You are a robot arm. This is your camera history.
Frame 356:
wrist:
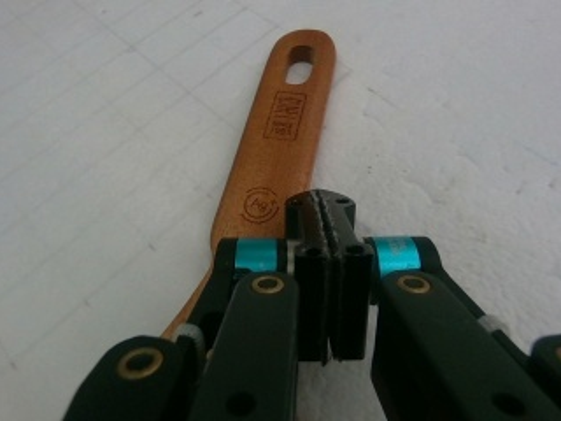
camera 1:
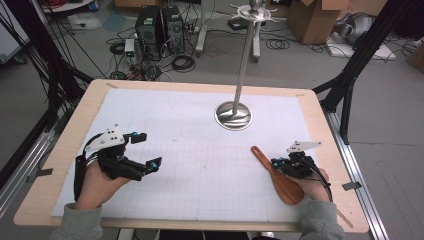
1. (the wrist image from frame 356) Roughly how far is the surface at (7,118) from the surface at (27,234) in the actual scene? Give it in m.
0.055 m.
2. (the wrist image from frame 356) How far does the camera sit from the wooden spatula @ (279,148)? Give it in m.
0.116 m.
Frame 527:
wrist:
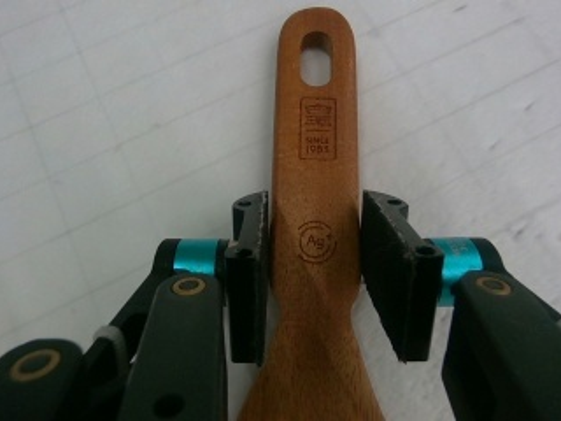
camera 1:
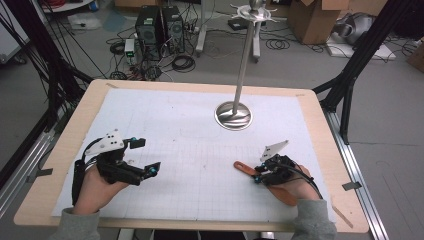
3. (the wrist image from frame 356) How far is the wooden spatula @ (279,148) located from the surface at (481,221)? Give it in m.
0.063 m.
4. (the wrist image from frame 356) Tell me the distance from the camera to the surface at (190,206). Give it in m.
0.121 m.
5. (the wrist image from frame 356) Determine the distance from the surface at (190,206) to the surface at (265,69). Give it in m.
0.059 m.
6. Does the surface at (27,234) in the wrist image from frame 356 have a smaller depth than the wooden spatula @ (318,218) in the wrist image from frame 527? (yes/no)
No.
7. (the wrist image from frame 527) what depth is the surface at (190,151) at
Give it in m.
0.121 m.
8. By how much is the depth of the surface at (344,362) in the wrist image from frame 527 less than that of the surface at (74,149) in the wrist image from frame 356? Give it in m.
0.052 m.
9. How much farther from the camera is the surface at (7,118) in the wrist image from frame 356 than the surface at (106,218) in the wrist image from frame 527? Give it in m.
0.029 m.
